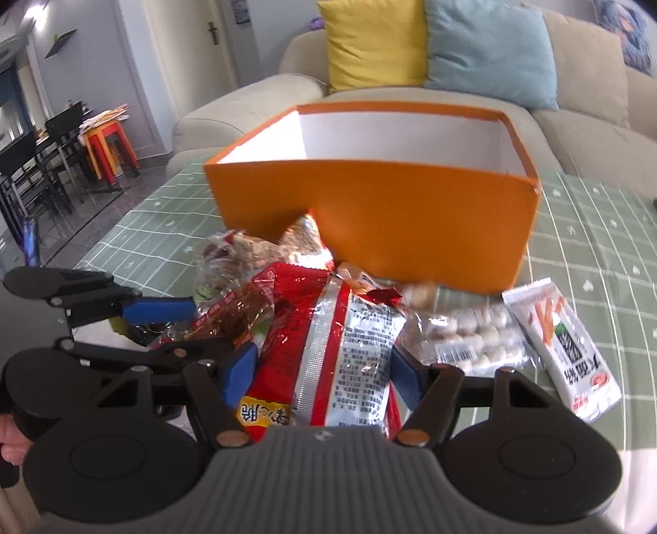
Please determine whether the point at (509, 56) is closer to the camera than the white stick-snack packet seen at (567, 345).

No.

I'd like the distance from the camera to the point at (281, 22).

112.0 cm.

Say how far the white stick-snack packet seen at (567, 345) is from the point at (509, 56).

91.7 cm.

Estimate how far from the lens the point at (230, 177) is.

26.4 cm.

Estimate the distance between the camera and the point at (573, 226).

29.3 cm.

